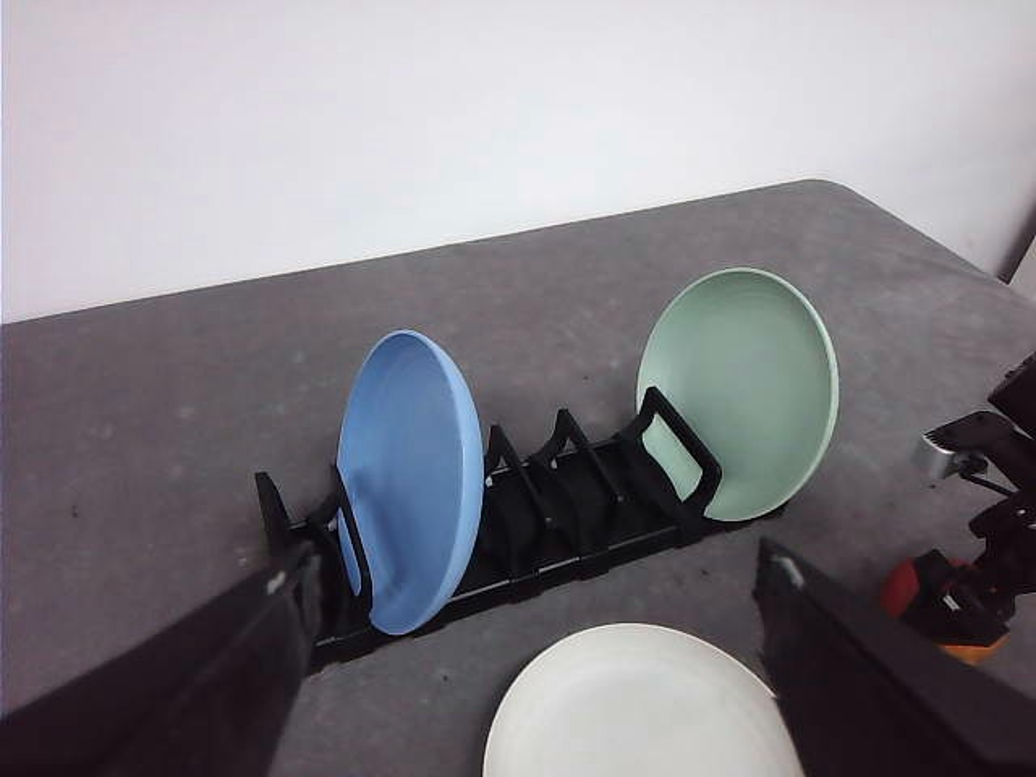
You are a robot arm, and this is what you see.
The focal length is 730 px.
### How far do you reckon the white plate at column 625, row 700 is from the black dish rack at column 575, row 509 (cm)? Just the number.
14.6

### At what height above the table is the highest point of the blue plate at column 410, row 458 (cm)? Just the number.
18.3

